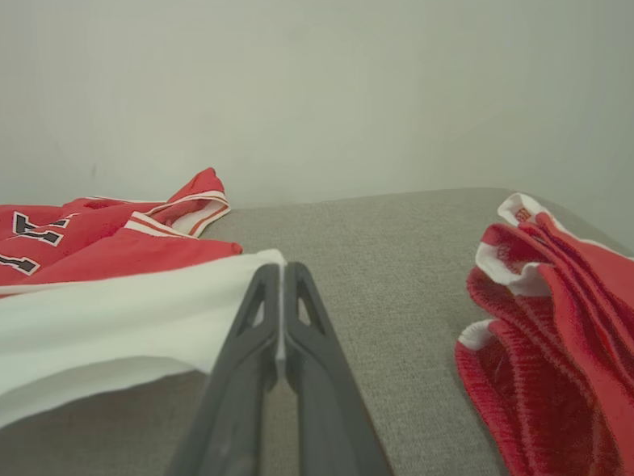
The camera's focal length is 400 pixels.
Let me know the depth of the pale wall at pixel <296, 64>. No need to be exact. Approx. 0.46 m
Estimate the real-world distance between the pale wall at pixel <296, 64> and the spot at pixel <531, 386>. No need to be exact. Approx. 0.41 m
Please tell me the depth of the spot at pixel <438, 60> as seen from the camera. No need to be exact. Approx. 0.47 m
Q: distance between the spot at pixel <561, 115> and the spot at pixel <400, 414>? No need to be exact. Approx. 0.50 m
